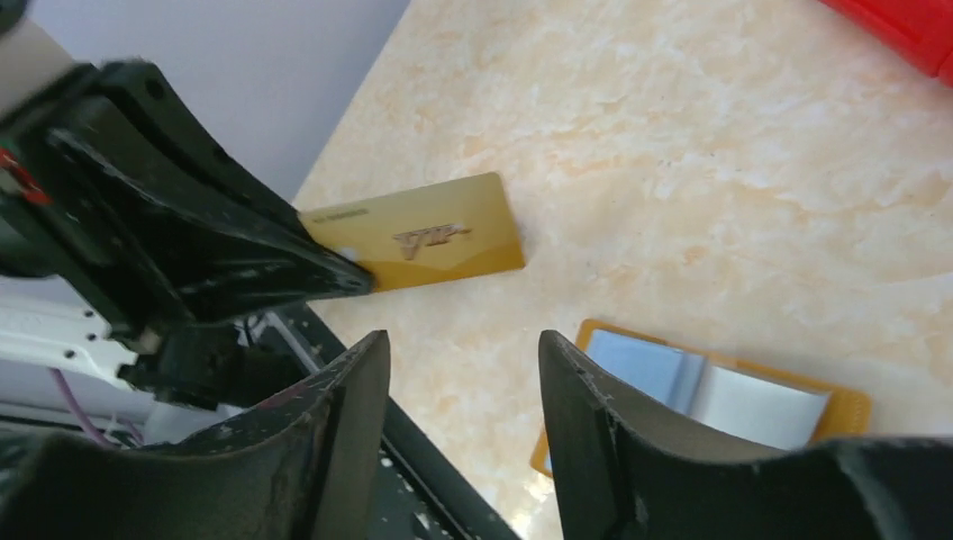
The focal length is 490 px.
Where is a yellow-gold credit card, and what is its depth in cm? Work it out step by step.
Location: (428, 235)
Edge pixels: (342, 254), (514, 218)
Size in pixels = √((514 − 342)² + (254 − 218)²) = 176 px
True size ≈ 7.6 cm
Depth = focal length × true size / size in pixels = 490 × 7.6 / 176 = 21.2 cm
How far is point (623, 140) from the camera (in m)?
0.37
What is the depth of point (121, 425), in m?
0.72
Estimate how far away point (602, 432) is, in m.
0.08
